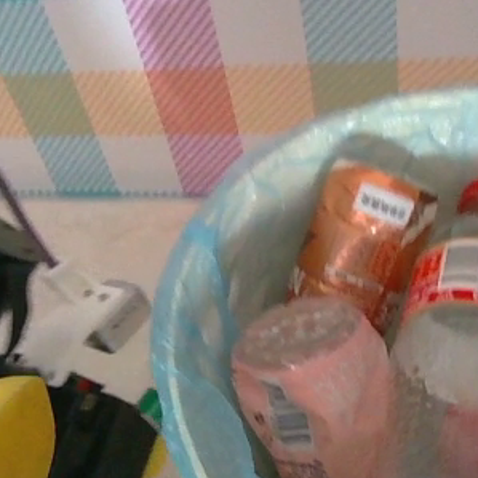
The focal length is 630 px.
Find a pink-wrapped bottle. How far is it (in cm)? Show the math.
Location: (310, 379)
Edges: (267, 448), (389, 382)
Span in the image = √((389 − 267)² + (448 − 382)²) = 139 px
Actual span ≈ 5.8 cm
Distance from the camera = focal length × actual span / span in the image = 630 × 5.8 / 139 = 26.3 cm
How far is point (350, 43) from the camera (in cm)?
60.3
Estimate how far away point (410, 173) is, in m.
0.35
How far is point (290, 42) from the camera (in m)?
0.61
